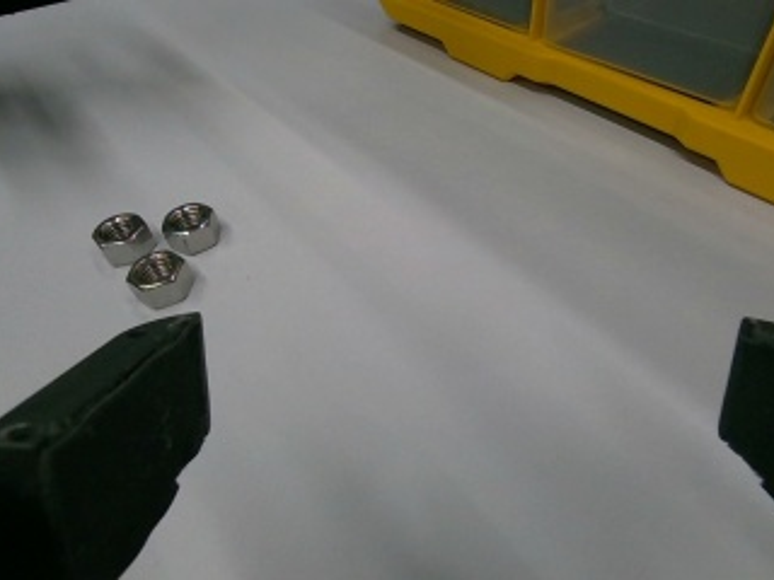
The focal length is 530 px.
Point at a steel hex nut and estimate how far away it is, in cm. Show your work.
Pixel: (124, 238)
Edges: (102, 252), (144, 224)
Apparent span = sqrt((144 - 102)**2 + (252 - 224)**2) = 50 px
Real span ~ 2.1 cm
Depth = focal length * real span / apparent span = 530 * 2.1 / 50 = 22.3 cm
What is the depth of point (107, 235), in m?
0.23
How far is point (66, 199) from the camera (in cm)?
26.4
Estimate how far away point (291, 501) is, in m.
0.15
